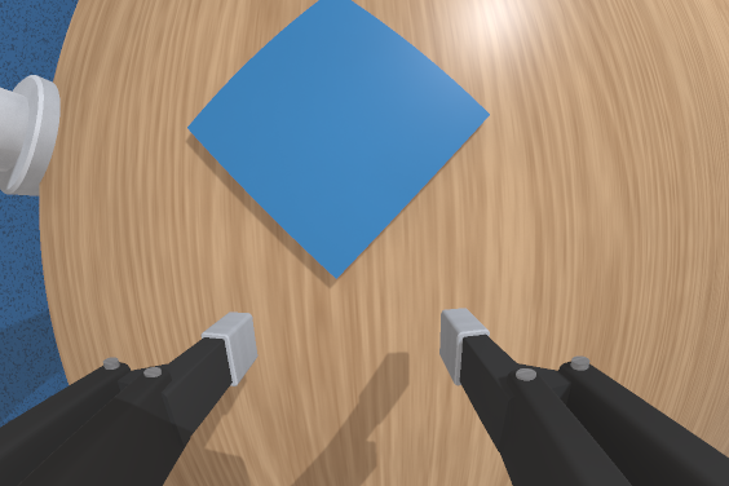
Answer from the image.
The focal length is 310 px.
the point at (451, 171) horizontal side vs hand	Right
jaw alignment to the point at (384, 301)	Right 0.016 meters, up 0.005 meters
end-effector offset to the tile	Left 0.005 meters, up 0.082 meters, forward 0.025 meters
